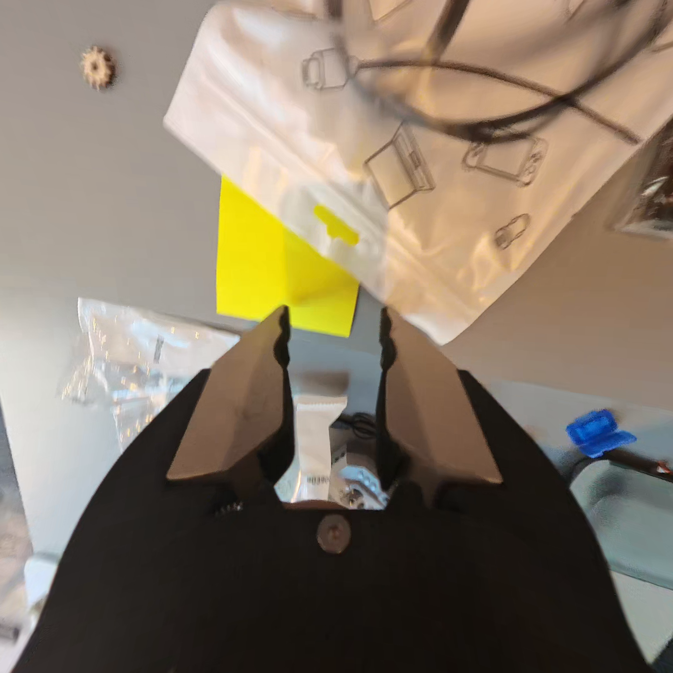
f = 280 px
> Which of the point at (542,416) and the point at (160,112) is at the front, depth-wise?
That's the point at (160,112).
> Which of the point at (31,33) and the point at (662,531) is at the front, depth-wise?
That's the point at (31,33).
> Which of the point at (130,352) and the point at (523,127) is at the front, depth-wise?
That's the point at (523,127).
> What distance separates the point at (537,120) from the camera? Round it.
10 centimeters or so.
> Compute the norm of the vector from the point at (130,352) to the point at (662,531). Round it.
About 50 centimeters, straight-line.
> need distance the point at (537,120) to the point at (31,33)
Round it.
22 centimeters
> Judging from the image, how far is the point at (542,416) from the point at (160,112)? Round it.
Looks like 34 centimeters.
